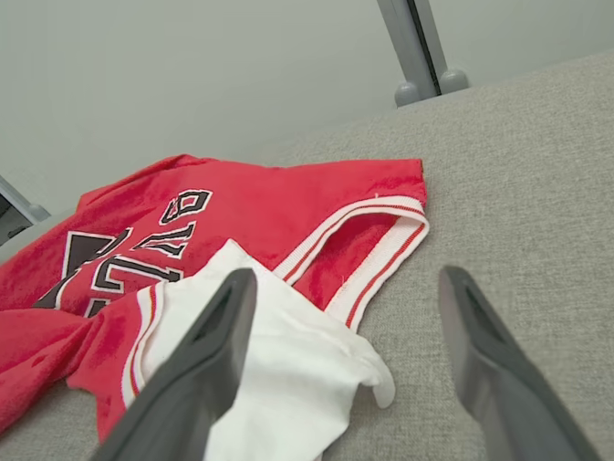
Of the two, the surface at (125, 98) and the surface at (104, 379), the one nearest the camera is the surface at (104, 379).
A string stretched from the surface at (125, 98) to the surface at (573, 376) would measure 82 cm.
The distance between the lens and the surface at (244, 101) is 74 cm.
